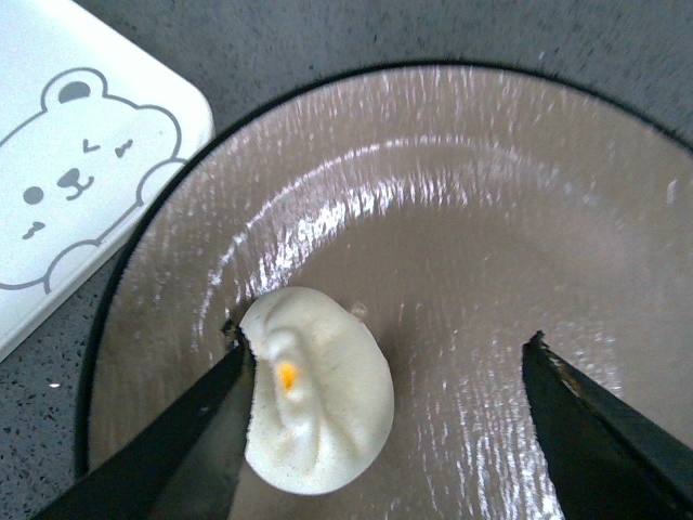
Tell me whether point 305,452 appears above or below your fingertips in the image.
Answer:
below
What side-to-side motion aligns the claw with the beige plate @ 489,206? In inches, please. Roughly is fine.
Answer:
right: 2
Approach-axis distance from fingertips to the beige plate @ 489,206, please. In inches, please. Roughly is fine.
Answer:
3
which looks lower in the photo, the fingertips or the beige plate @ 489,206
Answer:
the fingertips
